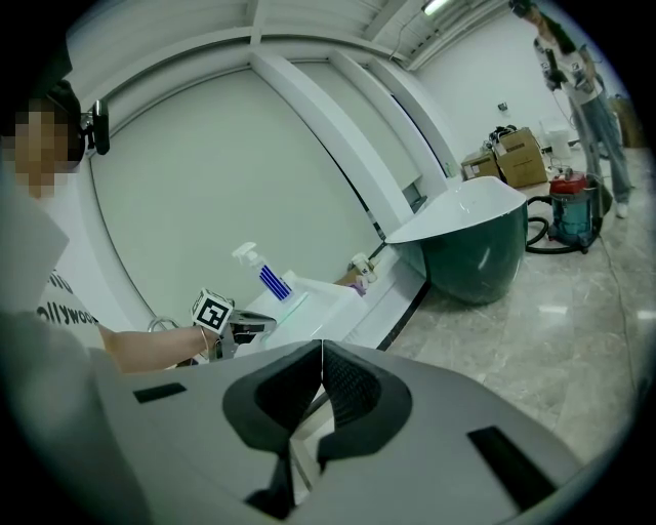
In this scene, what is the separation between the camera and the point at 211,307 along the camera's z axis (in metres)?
0.275

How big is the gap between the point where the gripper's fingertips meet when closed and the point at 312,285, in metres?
0.330

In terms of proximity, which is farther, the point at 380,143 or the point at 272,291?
the point at 380,143

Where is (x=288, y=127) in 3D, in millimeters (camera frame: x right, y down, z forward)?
(-269, -978, 893)

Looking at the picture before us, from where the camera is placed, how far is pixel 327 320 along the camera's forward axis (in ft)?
0.757

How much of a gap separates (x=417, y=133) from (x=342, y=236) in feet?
4.593

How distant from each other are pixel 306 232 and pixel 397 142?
1.431m

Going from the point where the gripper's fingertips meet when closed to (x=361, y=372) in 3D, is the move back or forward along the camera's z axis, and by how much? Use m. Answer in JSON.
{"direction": "back", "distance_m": 0.038}

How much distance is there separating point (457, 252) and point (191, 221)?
1242 mm

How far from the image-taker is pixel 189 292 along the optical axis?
65.4 centimetres

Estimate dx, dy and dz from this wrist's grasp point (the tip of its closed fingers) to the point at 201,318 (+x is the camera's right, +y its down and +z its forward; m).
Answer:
(-0.251, 0.061, 0.155)

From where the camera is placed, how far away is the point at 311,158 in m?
0.968

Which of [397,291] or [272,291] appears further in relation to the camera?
[397,291]

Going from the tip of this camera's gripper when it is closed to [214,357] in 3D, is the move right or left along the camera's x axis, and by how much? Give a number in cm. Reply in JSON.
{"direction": "left", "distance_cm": 25.9}

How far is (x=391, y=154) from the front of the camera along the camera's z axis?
124.0 cm

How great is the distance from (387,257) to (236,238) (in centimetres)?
93.8

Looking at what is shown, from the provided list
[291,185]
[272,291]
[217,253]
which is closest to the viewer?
[272,291]

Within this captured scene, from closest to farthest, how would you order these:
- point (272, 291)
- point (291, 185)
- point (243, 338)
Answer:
point (243, 338) → point (272, 291) → point (291, 185)

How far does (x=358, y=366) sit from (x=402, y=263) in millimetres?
991

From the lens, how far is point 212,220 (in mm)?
719

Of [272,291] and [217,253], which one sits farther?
[217,253]

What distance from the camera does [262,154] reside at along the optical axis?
830 mm

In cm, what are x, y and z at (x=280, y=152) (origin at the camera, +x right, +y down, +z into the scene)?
(-30.1, -73.4, 87.7)

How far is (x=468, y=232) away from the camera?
1.291 feet

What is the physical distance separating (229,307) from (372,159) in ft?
3.817

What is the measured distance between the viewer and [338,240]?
3.452ft

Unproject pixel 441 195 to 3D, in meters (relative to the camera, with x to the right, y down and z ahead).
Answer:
(1.040, -0.613, 1.145)
